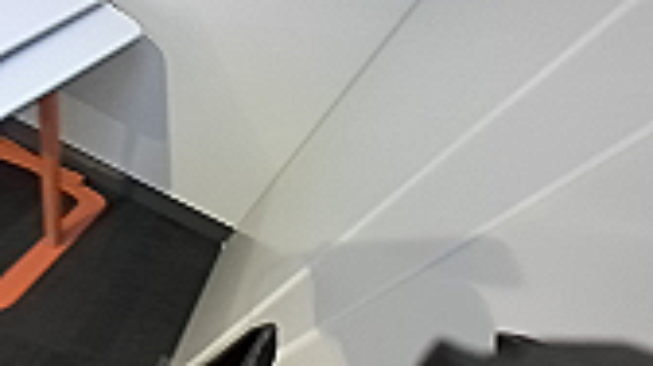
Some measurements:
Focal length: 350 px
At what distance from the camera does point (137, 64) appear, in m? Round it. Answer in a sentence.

In camera coordinates, point (137, 64) has a depth of 0.87 m.

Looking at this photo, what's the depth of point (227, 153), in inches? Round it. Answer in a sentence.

Relative to the camera, point (227, 153) sits at a depth of 40 in.

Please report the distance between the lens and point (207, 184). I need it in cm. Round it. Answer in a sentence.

Relative to the camera, point (207, 184) sits at a depth of 111 cm.

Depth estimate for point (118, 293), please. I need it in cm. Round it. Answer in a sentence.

The camera is separated from point (118, 293) by 100 cm.

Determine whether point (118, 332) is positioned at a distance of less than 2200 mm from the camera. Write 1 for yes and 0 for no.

1

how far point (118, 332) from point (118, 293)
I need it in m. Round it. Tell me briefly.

Straight-line distance, point (118, 332) to point (118, 293): 0.11 m.

